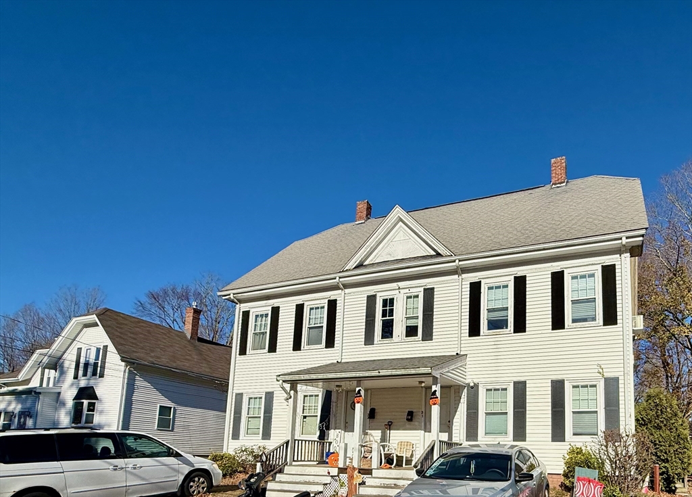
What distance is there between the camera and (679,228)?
31.3m

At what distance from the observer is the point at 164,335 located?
102 feet

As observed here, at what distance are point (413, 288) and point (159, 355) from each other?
13473 mm

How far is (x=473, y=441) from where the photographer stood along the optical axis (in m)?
17.5

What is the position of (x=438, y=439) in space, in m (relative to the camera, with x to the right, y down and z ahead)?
(2.29, 4.70, 16.33)

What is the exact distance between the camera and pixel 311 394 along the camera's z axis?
2117cm

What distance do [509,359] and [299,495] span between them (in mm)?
11442

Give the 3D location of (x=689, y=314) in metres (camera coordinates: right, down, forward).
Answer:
(14.21, 2.71, 27.39)

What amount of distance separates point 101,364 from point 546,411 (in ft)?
61.0

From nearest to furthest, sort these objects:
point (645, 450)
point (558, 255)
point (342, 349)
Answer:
point (645, 450), point (558, 255), point (342, 349)

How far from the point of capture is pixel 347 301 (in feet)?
70.3

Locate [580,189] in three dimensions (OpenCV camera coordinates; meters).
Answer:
(7.50, -1.88, 21.23)

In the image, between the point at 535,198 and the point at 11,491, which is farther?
the point at 535,198

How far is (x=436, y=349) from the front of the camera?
1909 cm

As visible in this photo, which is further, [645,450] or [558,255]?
[558,255]

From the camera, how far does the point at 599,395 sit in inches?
640

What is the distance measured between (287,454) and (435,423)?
4.69m

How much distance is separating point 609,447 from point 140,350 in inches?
761

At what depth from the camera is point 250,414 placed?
73.1 ft

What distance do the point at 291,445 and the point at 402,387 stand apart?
361cm

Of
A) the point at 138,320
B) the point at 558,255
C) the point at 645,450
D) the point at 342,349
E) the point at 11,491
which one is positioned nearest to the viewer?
the point at 11,491

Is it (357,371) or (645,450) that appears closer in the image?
(645,450)

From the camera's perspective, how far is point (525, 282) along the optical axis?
18.2 meters
